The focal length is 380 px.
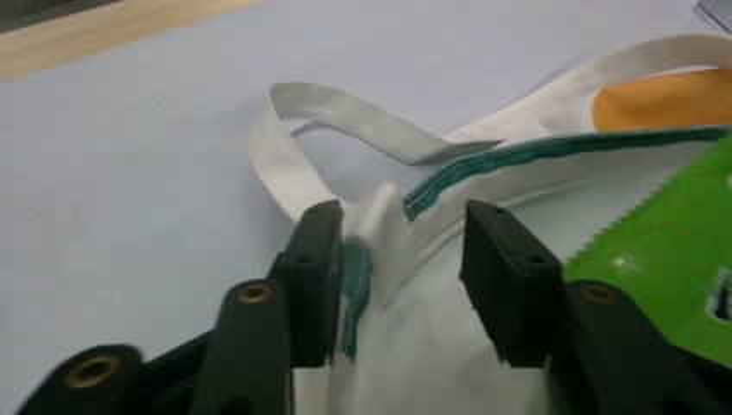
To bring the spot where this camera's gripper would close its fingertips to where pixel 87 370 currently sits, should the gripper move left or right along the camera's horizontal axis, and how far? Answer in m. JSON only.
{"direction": "left", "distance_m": 0.051}

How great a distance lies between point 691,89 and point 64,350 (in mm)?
349

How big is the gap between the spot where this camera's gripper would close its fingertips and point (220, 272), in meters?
0.12

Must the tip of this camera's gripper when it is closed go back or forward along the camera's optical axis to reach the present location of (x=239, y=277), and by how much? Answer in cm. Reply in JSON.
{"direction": "forward", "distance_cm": 7.6}

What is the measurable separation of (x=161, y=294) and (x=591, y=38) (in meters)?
0.33

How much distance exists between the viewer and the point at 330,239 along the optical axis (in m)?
0.09

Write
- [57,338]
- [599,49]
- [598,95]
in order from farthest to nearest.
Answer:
[599,49], [598,95], [57,338]

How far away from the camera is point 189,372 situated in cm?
6.4

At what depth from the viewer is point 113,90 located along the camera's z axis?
0.761 feet

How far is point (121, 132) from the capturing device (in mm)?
220

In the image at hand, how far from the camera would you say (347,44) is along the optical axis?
259mm

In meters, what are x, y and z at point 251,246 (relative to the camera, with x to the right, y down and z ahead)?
(-0.060, 0.020, 0.197)

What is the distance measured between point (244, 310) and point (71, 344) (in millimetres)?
164

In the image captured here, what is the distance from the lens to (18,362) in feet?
0.55

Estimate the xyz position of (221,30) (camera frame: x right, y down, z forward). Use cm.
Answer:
(-10.0, -12.3, 25.8)

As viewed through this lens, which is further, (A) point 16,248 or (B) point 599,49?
(B) point 599,49

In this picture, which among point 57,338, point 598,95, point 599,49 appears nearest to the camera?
point 57,338

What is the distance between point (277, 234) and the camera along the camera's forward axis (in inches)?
7.88

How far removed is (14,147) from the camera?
21.2 centimetres

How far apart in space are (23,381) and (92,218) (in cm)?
7.8

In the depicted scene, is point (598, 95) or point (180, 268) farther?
point (598, 95)

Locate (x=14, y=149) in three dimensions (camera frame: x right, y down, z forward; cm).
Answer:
(-20.0, -3.3, 21.2)

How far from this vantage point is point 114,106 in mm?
227

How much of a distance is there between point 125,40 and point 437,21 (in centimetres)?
23.1

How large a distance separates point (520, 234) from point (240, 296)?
6.0 centimetres

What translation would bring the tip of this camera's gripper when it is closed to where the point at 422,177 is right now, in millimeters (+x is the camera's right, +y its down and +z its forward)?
(23, -25, 105)

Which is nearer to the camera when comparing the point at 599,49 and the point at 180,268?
the point at 180,268
